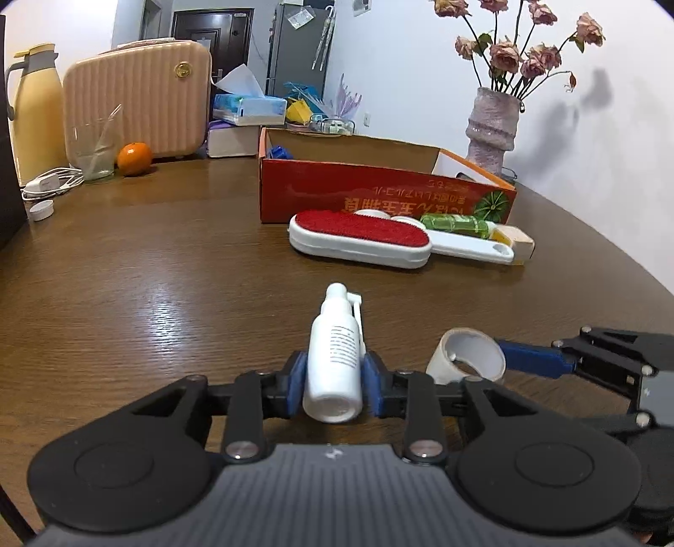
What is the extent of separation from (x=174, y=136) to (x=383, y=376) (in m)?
0.560

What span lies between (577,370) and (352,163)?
0.470 meters

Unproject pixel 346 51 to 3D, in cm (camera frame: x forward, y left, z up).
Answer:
(206.1, -8.8, 186.8)

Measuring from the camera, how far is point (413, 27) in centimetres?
120.6

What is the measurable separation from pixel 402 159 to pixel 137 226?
437 mm

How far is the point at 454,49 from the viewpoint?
0.994 m

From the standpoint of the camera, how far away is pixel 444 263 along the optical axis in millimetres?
300

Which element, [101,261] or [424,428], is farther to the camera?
[101,261]

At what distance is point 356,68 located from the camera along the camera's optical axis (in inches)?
75.57

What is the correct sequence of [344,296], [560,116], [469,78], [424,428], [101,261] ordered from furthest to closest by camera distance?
1. [469,78]
2. [560,116]
3. [101,261]
4. [344,296]
5. [424,428]

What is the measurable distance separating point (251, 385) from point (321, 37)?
323.2cm

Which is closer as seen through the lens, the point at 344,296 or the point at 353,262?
the point at 344,296

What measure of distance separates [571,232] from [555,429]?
2.051 feet

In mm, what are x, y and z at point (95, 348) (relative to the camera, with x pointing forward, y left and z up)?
(154, 153, -43)

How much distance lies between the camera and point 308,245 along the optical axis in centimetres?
26.2

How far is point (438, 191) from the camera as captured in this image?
0.331m

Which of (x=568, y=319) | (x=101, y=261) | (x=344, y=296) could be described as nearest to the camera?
(x=344, y=296)

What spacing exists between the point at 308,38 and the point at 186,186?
9.433 feet

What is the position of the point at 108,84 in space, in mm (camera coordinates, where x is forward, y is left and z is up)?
(360, 401, 345)

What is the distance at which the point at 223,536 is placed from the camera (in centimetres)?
3.3

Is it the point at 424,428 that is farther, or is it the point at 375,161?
the point at 375,161

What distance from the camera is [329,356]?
14.6 cm

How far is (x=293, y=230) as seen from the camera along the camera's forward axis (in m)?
0.264
